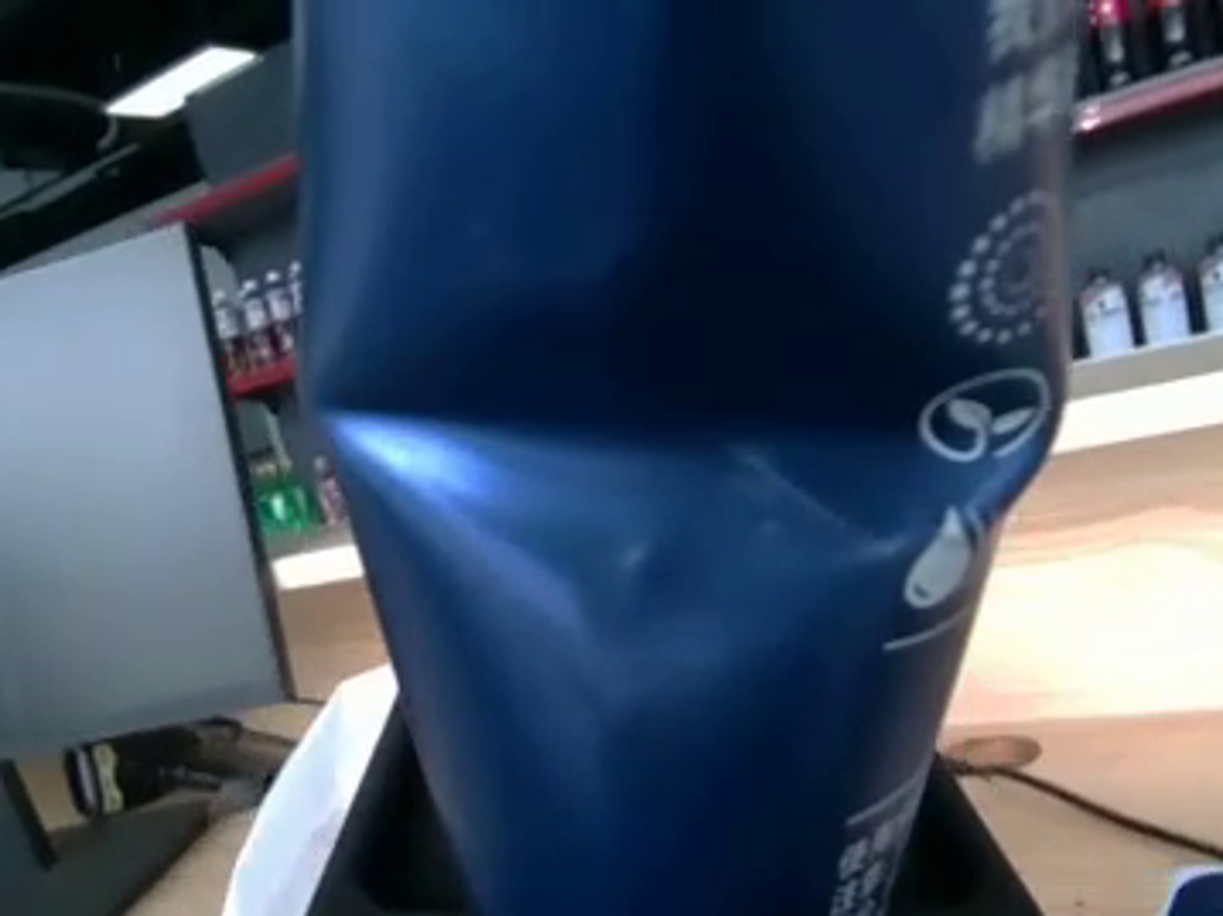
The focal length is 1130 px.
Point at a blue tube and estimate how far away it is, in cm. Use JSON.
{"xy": [684, 346], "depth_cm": 4.9}
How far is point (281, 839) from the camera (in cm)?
43.4
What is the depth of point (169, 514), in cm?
65.8
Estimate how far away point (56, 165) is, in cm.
444.1
